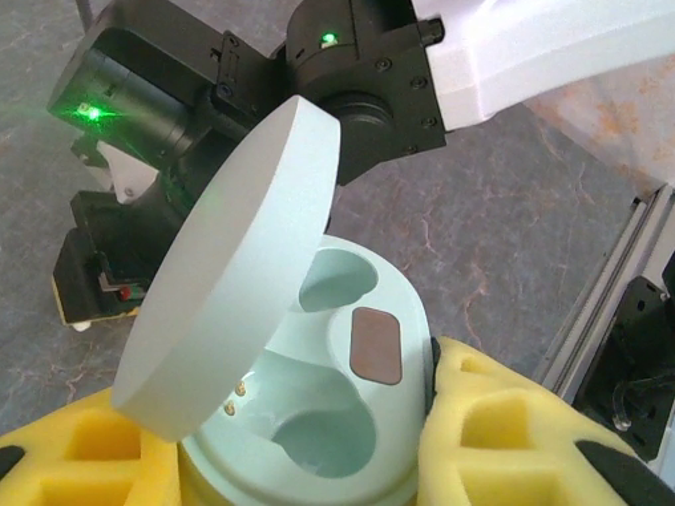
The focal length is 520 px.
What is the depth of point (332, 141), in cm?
7.5
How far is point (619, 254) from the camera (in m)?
0.585
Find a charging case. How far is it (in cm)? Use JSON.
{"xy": [278, 359], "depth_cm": 8.0}
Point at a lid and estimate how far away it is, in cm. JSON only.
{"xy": [234, 270], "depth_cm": 5.6}
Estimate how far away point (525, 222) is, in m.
0.574
